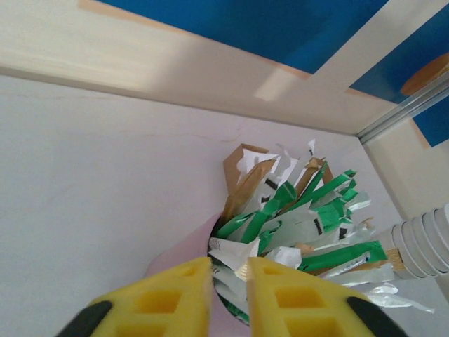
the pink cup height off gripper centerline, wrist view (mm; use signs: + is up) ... -117
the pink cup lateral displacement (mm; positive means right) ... -3
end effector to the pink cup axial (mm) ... 60
